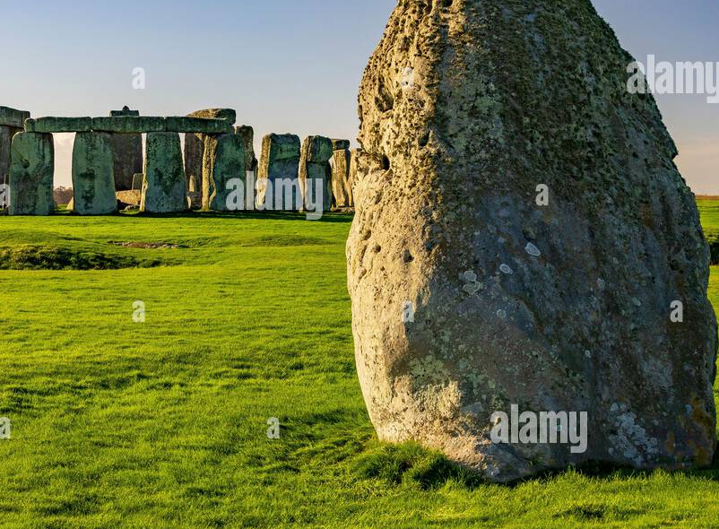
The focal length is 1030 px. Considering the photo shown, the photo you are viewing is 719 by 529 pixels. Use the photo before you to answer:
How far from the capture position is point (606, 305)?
8453 mm

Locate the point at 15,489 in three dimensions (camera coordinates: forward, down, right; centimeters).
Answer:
(820, 183, -278)

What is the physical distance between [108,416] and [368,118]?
160 inches

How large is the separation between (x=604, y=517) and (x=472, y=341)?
1.65m

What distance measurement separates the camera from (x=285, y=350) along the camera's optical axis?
46.3 ft

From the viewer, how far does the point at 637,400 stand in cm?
844

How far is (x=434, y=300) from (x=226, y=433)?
112 inches

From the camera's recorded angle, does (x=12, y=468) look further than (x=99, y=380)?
No

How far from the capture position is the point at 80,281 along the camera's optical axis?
2039cm

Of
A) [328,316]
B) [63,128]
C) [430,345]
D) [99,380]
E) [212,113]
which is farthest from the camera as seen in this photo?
[212,113]

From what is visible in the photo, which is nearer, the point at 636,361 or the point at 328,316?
the point at 636,361

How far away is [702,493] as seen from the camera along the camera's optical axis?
7879mm

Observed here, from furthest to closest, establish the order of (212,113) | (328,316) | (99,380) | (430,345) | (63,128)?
(212,113), (63,128), (328,316), (99,380), (430,345)

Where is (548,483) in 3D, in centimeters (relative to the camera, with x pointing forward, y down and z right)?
(805, 167, 143)

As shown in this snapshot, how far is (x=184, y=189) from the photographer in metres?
37.8

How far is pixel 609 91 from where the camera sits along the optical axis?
898cm

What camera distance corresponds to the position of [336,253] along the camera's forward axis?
25.9 metres

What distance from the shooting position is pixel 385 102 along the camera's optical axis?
9352mm

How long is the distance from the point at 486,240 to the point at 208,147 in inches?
1338

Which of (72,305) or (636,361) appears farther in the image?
(72,305)

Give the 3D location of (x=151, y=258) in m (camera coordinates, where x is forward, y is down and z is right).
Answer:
(24.55, -0.14, -5.02)

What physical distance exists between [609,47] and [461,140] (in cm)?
169

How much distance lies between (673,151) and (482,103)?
1827 millimetres
